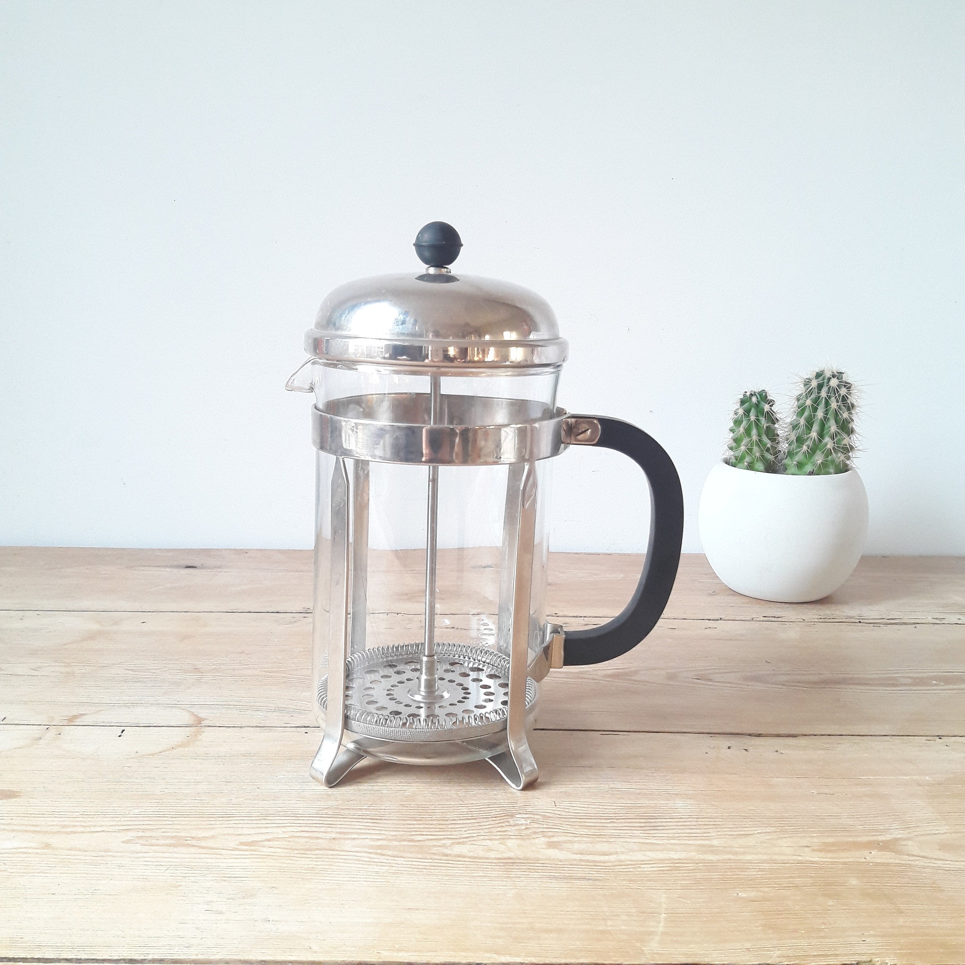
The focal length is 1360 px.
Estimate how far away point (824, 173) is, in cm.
87.6
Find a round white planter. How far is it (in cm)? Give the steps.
Location: (783, 532)
Endpoints: (700, 526), (866, 536)
Span in the image = √((866 − 700)² + (536 − 526)²) = 166 px
Physical span ≈ 9.8 cm
Distance from the camera = focal length × physical span ÷ span in the image = 1360 × 9.8 ÷ 166 = 80.3 cm
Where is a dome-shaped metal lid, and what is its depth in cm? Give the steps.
Location: (436, 317)
Endpoints: (318, 314), (556, 323)
Span in the image = √((556 − 318)² + (323 − 314)²) = 238 px
Physical span ≈ 9.5 cm
Distance from the camera = focal length × physical span ÷ span in the image = 1360 × 9.5 ÷ 238 = 54.3 cm
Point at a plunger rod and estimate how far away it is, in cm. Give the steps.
Location: (430, 558)
Endpoints: (427, 694), (436, 375)
Span in the image = √((436 − 427)² + (694 − 375)²) = 319 px
Physical span ≈ 14.0 cm
Distance from the camera = focal length × physical span ÷ span in the image = 1360 × 14.0 ÷ 319 = 59.7 cm
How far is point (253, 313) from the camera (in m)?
0.874
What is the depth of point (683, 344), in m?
0.898
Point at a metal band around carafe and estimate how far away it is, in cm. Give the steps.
Location: (435, 437)
Endpoints: (312, 429), (563, 437)
Span in the image = √((563 − 312)² + (437 − 429)²) = 251 px
Physical span ≈ 10.2 cm
Distance from the camera = focal length × physical span ÷ span in the image = 1360 × 10.2 ÷ 251 = 55.3 cm
